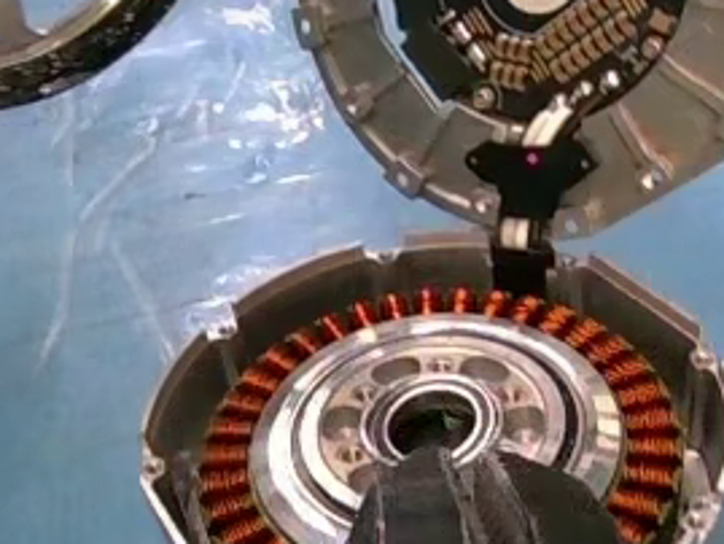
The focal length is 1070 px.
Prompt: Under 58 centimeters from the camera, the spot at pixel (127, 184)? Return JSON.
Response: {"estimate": true}

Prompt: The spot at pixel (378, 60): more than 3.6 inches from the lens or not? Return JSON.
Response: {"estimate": true}

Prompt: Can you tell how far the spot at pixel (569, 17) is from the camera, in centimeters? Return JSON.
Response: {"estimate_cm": 19.6}

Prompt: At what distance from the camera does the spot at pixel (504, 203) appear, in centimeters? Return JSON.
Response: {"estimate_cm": 20.5}

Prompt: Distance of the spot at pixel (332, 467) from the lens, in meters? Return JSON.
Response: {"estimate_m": 0.156}

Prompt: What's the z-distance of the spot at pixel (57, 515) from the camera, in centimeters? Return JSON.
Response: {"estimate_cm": 21.2}

